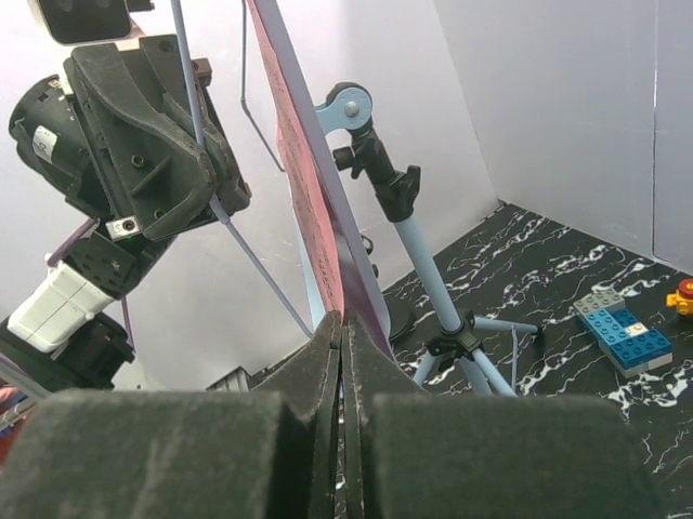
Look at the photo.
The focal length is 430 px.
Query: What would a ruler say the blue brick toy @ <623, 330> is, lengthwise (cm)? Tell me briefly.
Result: It's about 13.6 centimeters long.
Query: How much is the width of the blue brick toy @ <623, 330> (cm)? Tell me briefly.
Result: The blue brick toy @ <623, 330>: about 7.1 centimeters.
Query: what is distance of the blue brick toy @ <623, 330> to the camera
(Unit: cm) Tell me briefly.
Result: I'd say 59.9 centimeters.
